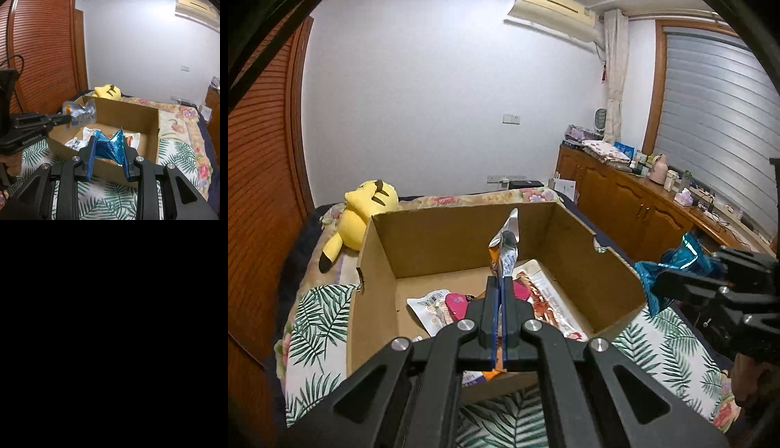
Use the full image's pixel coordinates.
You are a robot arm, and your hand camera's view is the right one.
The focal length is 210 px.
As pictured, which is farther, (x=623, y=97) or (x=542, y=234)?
(x=623, y=97)

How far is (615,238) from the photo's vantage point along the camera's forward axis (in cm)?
154.1

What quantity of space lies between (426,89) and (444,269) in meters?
1.659

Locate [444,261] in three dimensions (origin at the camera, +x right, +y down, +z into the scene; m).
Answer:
(-0.096, 0.053, 0.338)

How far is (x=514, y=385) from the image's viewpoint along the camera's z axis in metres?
0.156

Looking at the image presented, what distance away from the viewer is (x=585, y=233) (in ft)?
0.992

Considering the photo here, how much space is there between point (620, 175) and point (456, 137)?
1395 mm

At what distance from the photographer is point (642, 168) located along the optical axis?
4.763ft

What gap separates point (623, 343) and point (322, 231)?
1105 mm

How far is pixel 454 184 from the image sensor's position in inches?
76.84

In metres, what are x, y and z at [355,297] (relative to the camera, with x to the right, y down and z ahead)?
(-0.131, 0.061, 0.147)

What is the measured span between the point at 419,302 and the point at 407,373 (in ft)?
0.802

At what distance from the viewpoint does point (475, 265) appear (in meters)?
0.368

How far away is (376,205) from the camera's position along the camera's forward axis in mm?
741

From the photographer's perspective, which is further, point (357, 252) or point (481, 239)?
point (357, 252)

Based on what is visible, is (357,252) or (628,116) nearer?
(357,252)

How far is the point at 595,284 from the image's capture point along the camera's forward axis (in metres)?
0.284

